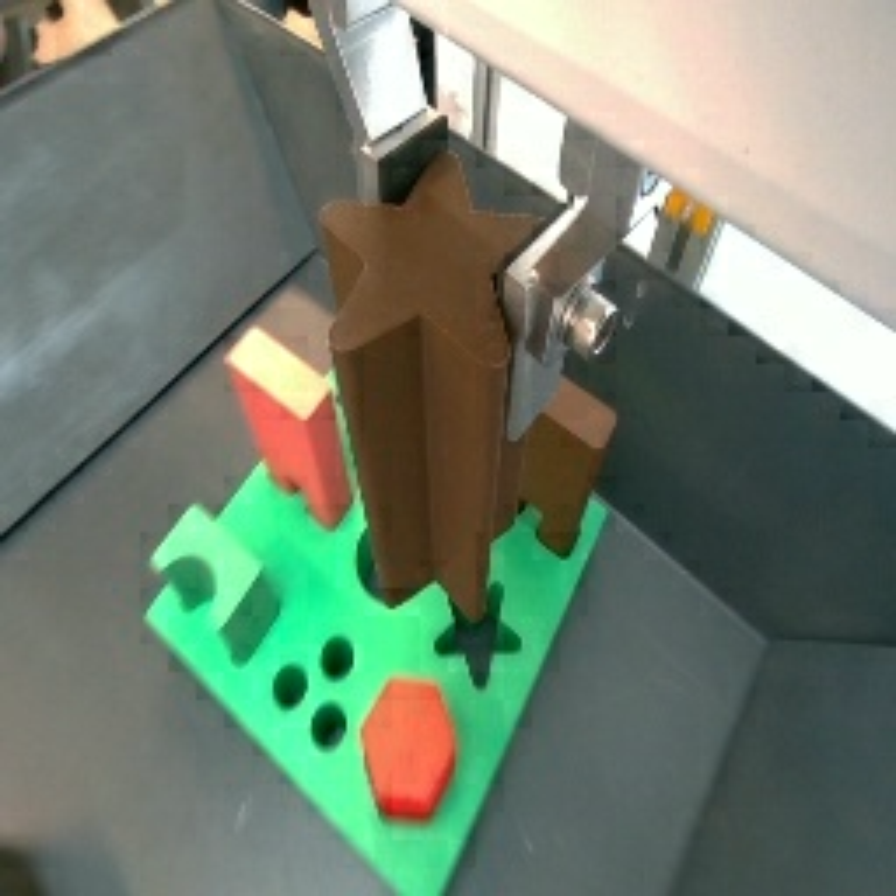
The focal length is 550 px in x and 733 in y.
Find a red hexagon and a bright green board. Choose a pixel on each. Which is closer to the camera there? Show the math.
Red hexagon: pixel (407, 733), depth ≈ 27.9 cm
Bright green board: pixel (313, 572), depth ≈ 37.2 cm
Comparison: 27.9 < 37.2
Answer: red hexagon
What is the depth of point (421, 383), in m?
0.120
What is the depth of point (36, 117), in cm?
44.3
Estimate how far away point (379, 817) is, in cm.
30.9
